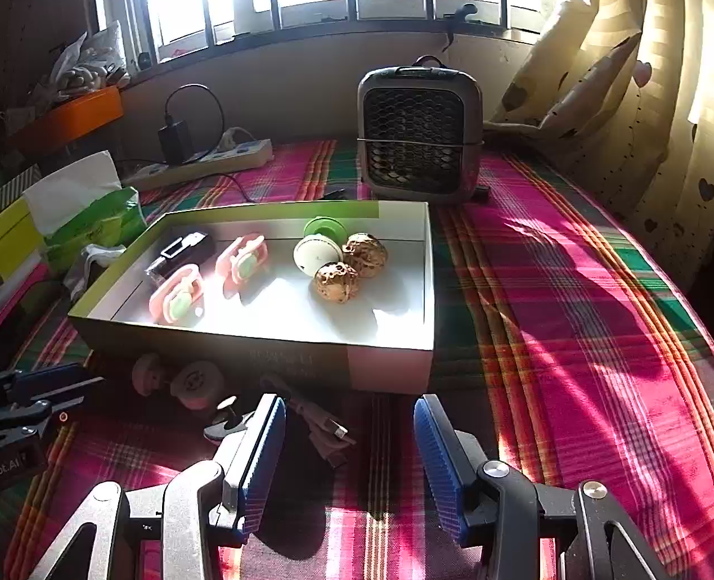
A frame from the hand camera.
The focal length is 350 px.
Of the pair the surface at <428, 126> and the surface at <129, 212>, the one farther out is the surface at <129, 212>.
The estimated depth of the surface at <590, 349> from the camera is 17.9 cm.
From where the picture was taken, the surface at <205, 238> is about 27.3 cm away.
